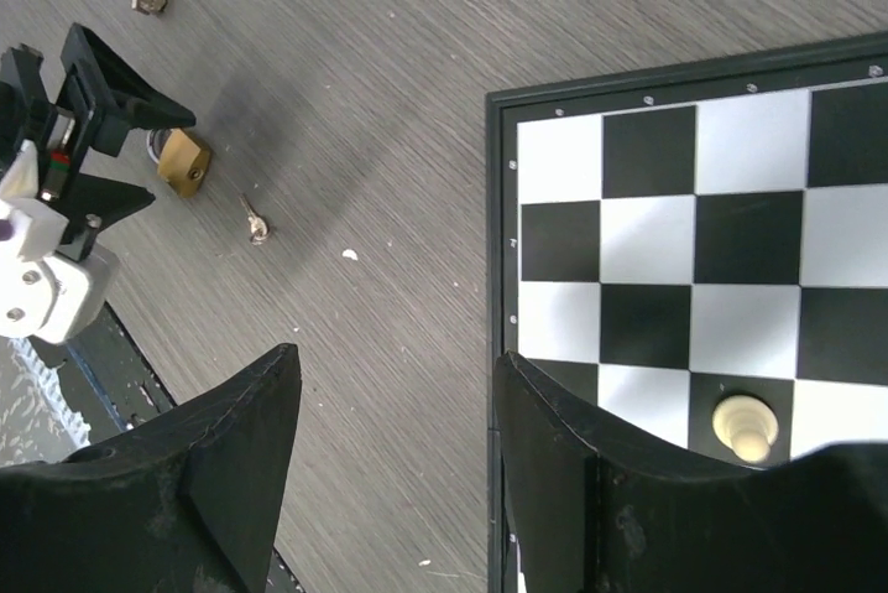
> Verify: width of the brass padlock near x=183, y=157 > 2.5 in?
nope
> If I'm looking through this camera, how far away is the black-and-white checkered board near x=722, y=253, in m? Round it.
0.21
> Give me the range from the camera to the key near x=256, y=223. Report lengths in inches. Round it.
13
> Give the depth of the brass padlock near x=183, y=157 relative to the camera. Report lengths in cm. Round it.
35
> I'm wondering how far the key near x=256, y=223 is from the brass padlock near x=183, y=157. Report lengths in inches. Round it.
3
